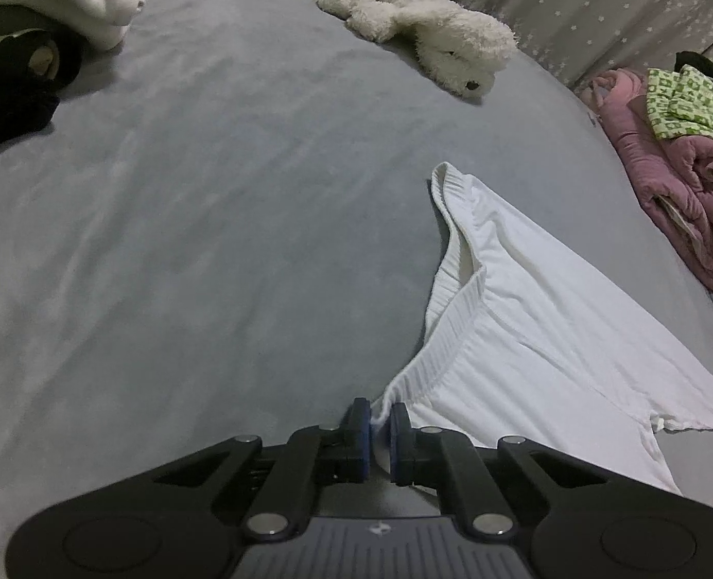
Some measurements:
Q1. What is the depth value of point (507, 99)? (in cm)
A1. 55.2 centimetres

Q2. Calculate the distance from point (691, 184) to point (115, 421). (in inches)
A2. 43.9 inches

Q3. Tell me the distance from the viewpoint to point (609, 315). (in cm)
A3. 32.0 centimetres

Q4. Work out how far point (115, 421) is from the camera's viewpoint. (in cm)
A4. 11.3 centimetres

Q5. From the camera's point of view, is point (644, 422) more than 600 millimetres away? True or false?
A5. false

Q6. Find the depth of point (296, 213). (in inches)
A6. 8.0 inches

